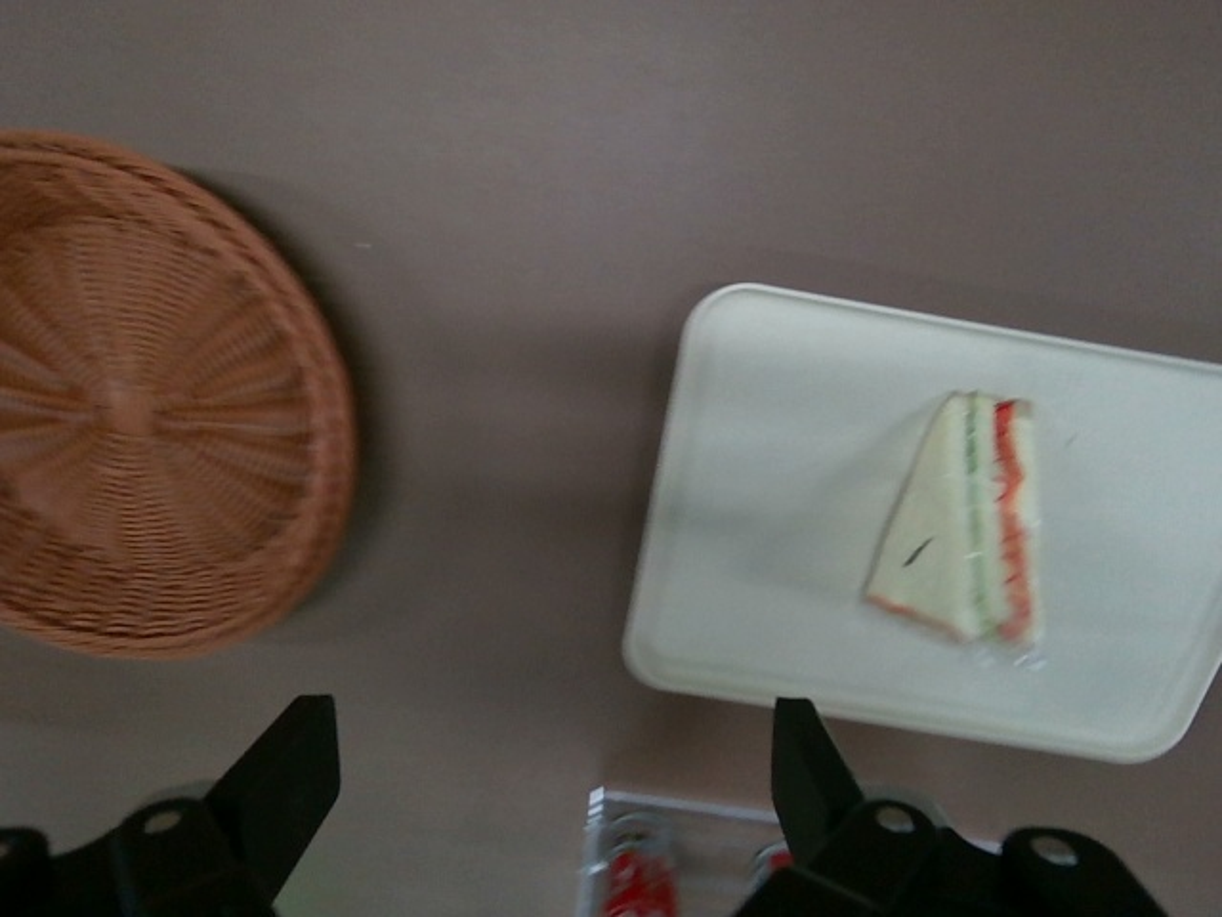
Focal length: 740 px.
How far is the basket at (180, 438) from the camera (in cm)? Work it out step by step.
Actual span ≈ 27.3 cm
Opposite edges: (177, 174), (177, 656)
Apparent span = 656 - 174 = 482 px
Depth = focal length * actual span / apparent span = 740 * 27.3 / 482 = 41.9 cm
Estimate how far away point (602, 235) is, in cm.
41.1
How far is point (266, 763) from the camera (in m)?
0.12
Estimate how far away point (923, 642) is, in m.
0.48
